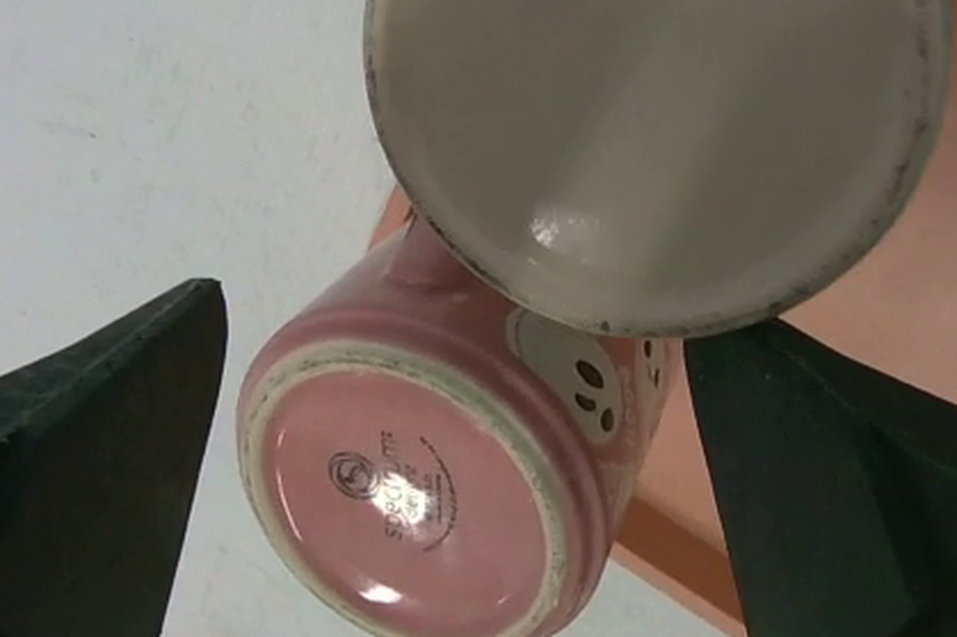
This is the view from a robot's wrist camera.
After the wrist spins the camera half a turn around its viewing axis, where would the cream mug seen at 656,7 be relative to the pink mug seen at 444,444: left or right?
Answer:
Left.
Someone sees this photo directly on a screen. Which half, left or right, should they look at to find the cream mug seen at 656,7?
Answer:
Right.
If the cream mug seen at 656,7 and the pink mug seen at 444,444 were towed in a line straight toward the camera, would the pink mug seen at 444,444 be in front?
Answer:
No.
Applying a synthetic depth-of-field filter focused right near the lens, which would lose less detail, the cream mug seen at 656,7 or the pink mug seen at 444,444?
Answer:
The cream mug.
